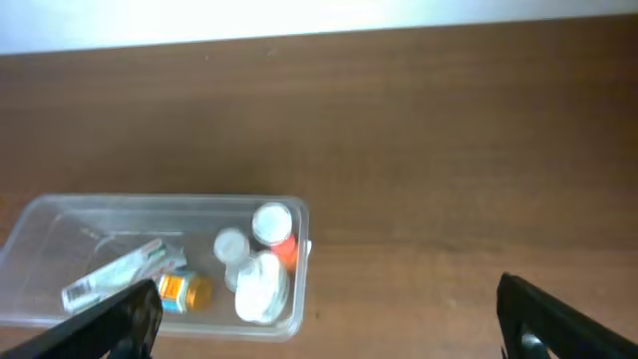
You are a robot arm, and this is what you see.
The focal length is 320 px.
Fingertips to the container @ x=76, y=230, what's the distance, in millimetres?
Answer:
431 mm
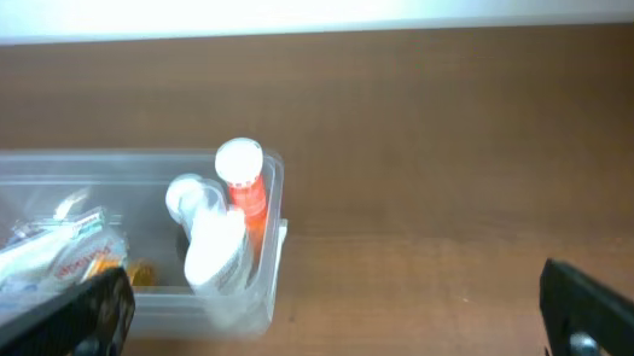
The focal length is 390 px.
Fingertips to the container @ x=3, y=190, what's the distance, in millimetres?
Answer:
422 mm
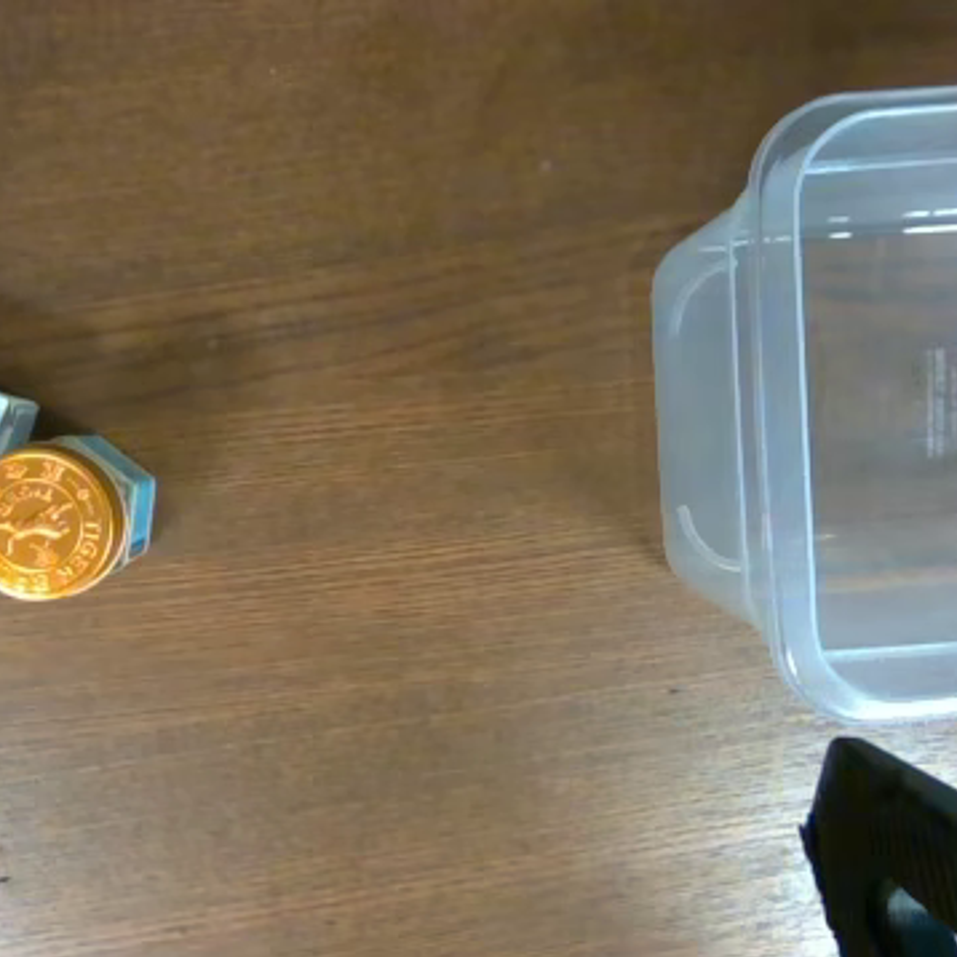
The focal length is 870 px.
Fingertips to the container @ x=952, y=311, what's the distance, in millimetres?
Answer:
275 mm
